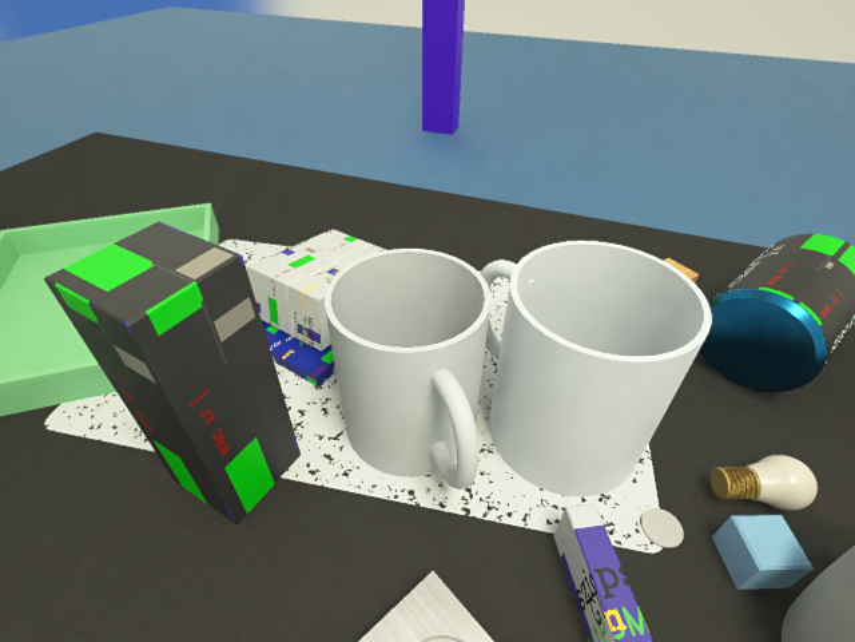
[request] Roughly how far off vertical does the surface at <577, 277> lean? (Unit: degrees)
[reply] Around 0°
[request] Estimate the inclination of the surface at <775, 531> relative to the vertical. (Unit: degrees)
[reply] Around 90°
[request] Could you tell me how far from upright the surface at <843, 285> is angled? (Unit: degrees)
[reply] Around 57°
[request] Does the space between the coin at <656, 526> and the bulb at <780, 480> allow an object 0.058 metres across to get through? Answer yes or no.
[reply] No
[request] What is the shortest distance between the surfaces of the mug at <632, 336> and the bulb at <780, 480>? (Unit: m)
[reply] Around 0.036 metres
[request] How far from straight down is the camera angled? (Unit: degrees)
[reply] Around 49°
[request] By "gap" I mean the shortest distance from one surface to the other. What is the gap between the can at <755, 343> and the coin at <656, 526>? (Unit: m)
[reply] Around 0.121 metres
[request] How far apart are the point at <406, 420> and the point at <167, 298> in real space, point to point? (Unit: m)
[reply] Around 0.122 metres
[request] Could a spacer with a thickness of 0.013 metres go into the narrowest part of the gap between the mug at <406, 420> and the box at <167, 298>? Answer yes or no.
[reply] Yes
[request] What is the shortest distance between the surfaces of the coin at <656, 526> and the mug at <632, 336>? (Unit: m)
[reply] Around 0.018 metres
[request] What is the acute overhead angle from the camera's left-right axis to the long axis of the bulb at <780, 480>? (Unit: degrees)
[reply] Around 1°
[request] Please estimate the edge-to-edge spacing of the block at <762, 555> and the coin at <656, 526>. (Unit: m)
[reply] Around 0.015 metres
